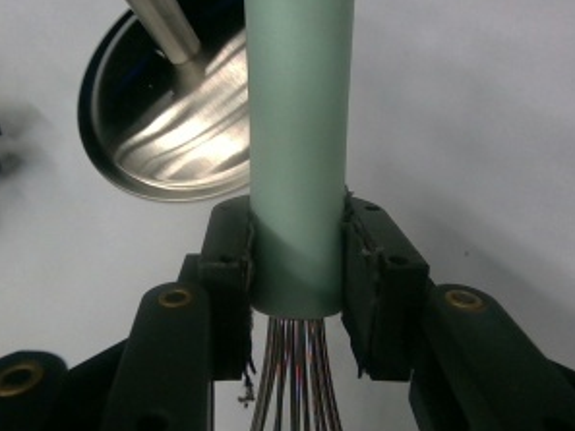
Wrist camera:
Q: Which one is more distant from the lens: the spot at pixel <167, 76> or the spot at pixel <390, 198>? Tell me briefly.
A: The spot at pixel <167, 76> is the more distant one.
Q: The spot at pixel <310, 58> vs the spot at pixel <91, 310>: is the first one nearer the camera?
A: yes
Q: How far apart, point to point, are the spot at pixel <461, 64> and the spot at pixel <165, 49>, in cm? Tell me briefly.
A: I get 13.4cm.
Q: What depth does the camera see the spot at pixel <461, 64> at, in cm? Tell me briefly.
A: About 19.2cm from the camera.
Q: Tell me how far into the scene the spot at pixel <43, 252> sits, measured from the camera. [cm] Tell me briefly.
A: Approximately 20.7cm.
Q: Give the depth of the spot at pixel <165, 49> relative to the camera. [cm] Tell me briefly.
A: Roughly 19.3cm from the viewpoint.
